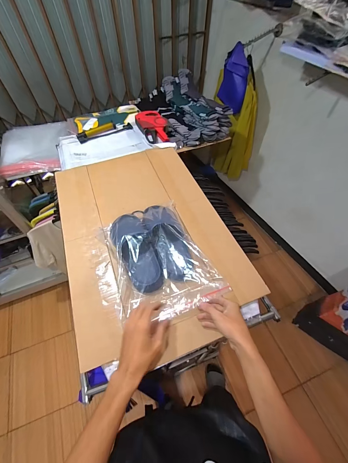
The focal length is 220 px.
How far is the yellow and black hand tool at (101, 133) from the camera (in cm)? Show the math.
Edge pixels: (77, 138), (129, 123)
Real size across the view ≈ 25.6 cm
Size in pixels = sqrt((129 - 77)^2 + (138 - 123)^2) = 54 px
Distance from the camera = focal length * real size / size in pixels = 220 * 25.6 / 54 = 104.3 cm
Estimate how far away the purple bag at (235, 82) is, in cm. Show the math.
Edge pixels: (242, 43), (226, 106)
Real size across the view ≈ 40.3 cm
Size in pixels = sqrt((242 - 226)^2 + (106 - 43)^2) = 65 px
Distance from the camera = focal length * real size / size in pixels = 220 * 40.3 / 65 = 136.4 cm
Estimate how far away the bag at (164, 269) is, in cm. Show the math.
Edge pixels: (122, 215), (176, 318)
Real size across the view ≈ 33.0 cm
Size in pixels = sqrt((176 - 122)^2 + (318 - 215)^2) = 116 px
Distance from the camera = focal length * real size / size in pixels = 220 * 33.0 / 116 = 62.6 cm
